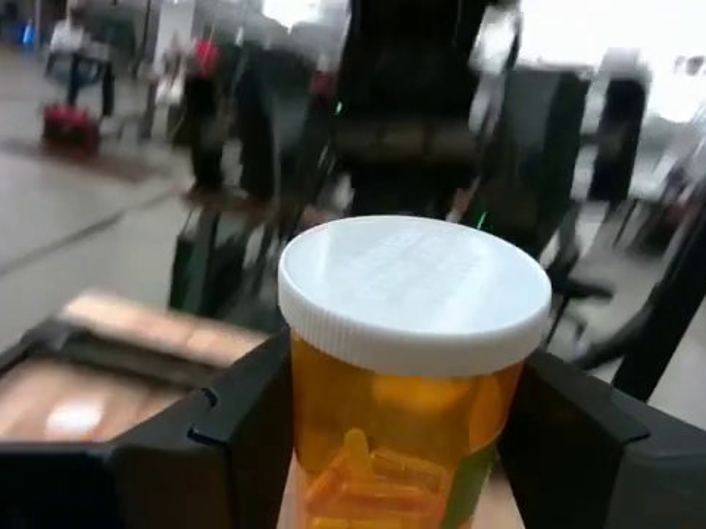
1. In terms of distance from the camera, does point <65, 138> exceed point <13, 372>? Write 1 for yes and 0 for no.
1
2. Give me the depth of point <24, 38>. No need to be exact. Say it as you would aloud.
Seventeen feet.
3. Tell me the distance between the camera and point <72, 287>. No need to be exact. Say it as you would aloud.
Eight feet.
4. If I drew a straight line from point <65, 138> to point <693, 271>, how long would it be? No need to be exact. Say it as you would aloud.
Eighteen feet.
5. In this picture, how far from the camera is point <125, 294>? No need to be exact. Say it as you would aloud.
Eight feet.
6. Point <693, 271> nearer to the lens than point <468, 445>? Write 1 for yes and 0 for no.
0
